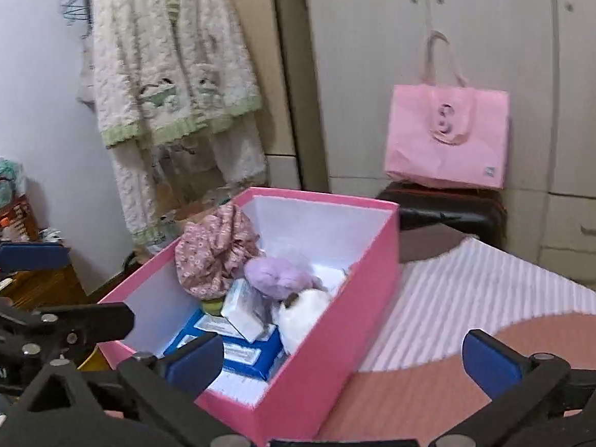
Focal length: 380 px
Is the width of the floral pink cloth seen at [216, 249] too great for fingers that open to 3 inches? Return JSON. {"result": true}
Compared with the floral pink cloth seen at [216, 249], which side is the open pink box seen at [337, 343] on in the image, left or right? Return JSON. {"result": "right"}
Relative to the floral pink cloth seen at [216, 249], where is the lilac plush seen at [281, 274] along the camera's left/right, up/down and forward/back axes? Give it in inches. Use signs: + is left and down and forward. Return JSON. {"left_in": -2.9, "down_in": 1.0, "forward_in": -1.1}
